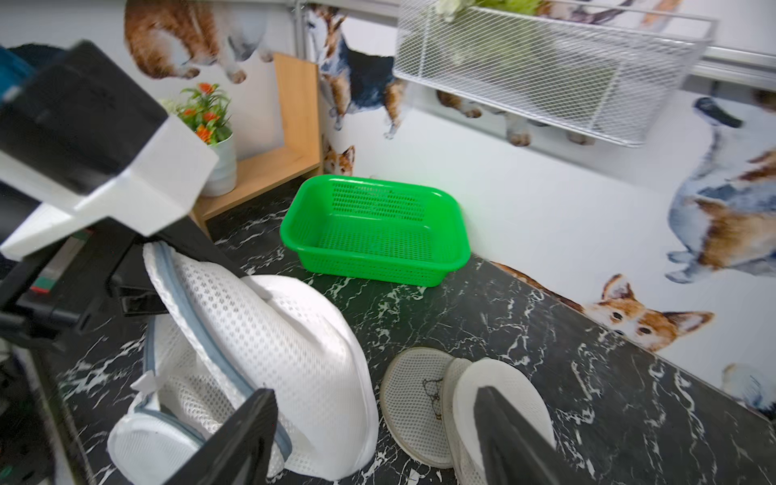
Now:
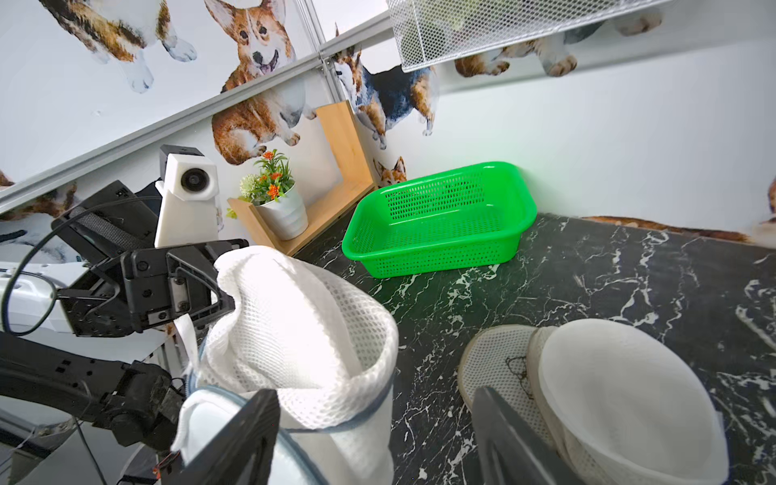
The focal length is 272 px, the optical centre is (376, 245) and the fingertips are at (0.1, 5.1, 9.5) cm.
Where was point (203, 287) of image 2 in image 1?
[141, 303]
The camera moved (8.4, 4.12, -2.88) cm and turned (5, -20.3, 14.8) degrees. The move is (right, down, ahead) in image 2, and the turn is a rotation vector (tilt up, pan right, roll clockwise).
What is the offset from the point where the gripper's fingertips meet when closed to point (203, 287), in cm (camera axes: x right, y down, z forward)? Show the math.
Same point in image 1: (141, 303)
Lens distortion: small
Without the rotation = (141, 303) rotated by (-5, 20.3, -14.8) degrees = (290, 353)
Shift in x = 290 - 203 = 87 px
Pixels from centre = 290 - 376 = -86 px
Depth = (focal length * move right - pixels from centre * move ahead) / shift = (272 * 8.4 - (-86) * (-2.88)) / 87 = (2284.8 - 247.68) / 87 = 2037.12 / 87 = 23.4 cm
Right of the camera ~ -15.0 cm
Down from the camera ~ 3.3 cm
From the fingertips = (right, down, depth) - fingertips = (-15.0, 3.3, 23.4) - (0.1, 5.1, 9.5) = (-15.1, -1.8, 13.9) cm
Would the fingertips close on that exact spot? no
